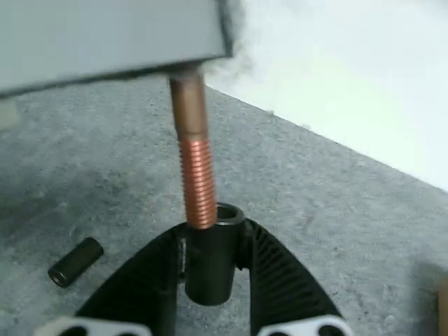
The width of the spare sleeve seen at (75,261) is 1.7 centimeters.
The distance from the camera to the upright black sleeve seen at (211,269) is 11.8 centimeters.
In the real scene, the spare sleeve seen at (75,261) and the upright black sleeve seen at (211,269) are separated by 14.6 centimeters, point to point.
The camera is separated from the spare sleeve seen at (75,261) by 22.0 centimeters.
